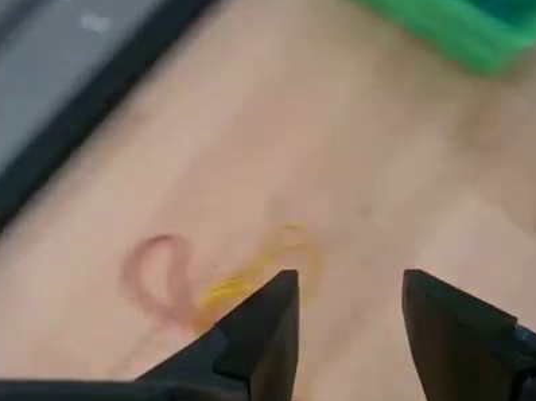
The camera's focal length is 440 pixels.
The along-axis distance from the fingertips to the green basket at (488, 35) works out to 14.5 centimeters.
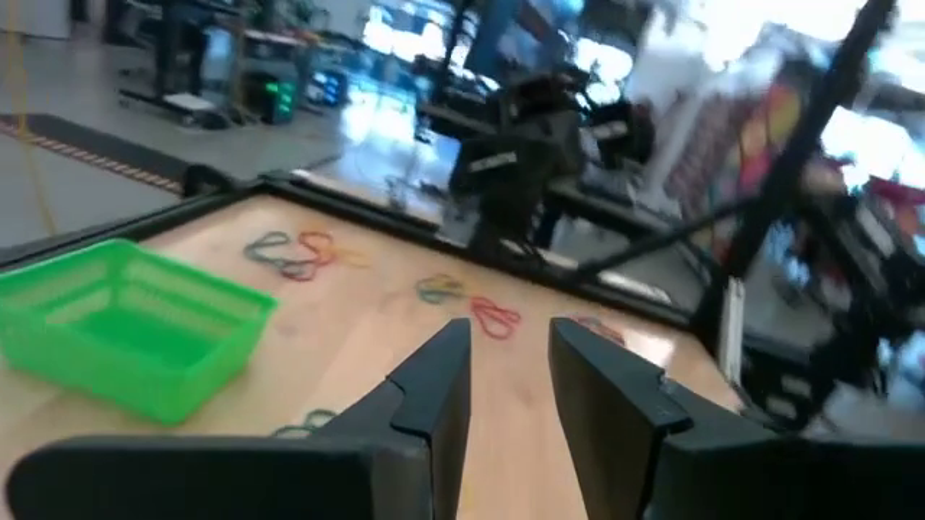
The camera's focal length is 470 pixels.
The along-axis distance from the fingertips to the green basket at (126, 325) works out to 23.5 centimeters.
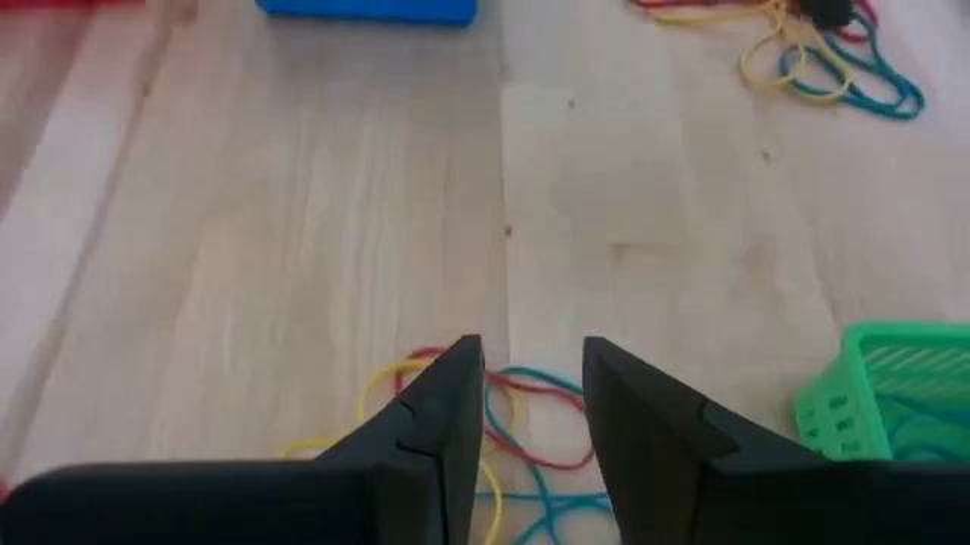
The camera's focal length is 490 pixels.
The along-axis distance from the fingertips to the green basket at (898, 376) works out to 5.2 centimeters.
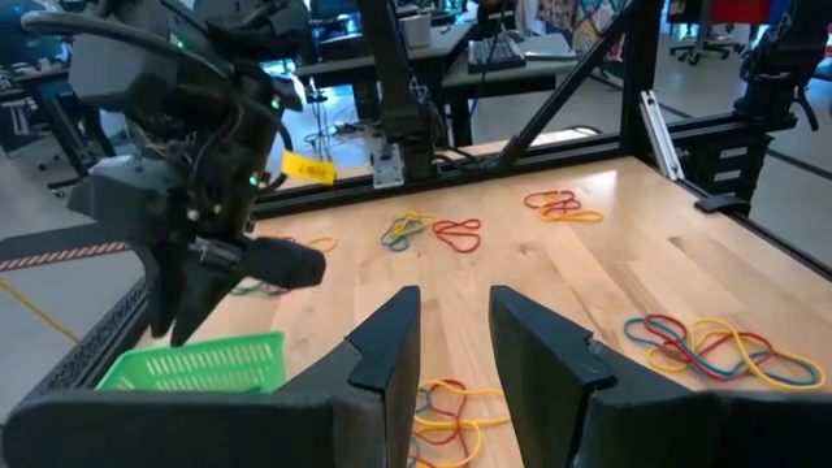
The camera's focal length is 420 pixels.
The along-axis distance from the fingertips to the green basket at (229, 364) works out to 22.1 centimeters.
